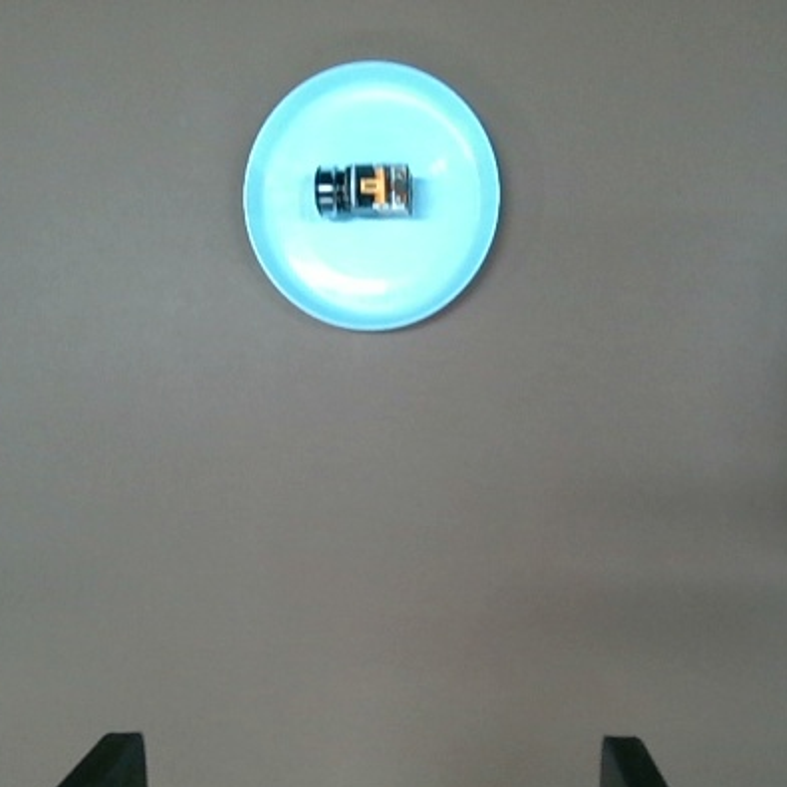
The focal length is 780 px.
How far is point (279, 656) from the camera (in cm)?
62.8
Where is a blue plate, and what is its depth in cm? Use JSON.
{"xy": [361, 273], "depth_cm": 57.4}
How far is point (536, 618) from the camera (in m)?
0.610
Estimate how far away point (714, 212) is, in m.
0.556
